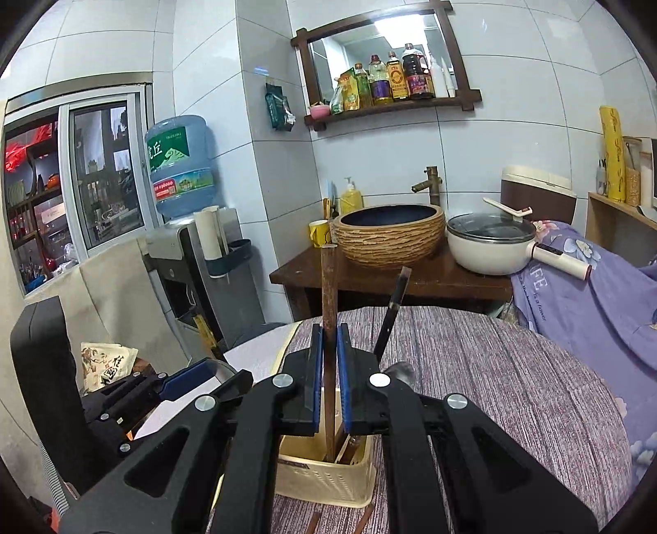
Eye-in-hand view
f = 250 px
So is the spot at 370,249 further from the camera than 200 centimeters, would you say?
no
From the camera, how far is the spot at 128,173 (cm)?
82.9 centimeters
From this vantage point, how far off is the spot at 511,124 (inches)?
26.6 inches
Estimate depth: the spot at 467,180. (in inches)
33.9 inches
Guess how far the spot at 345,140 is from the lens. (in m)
1.029 meters
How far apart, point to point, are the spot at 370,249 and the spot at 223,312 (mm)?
605 millimeters
